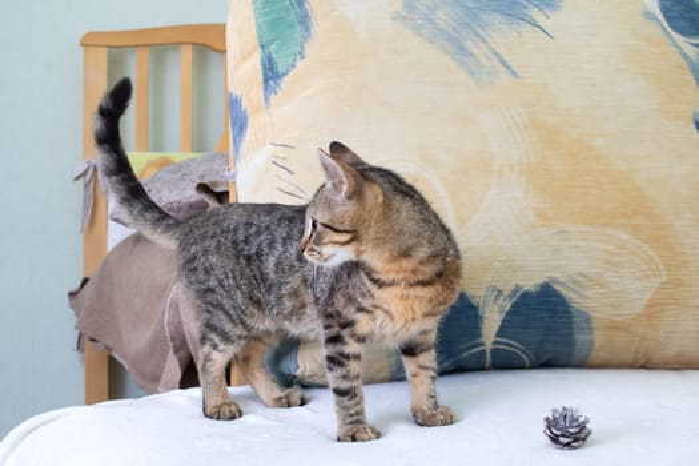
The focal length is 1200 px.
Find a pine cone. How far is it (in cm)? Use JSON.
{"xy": [566, 428], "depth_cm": 94.5}
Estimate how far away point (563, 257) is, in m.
1.147
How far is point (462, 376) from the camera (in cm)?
118.1
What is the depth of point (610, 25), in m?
1.188
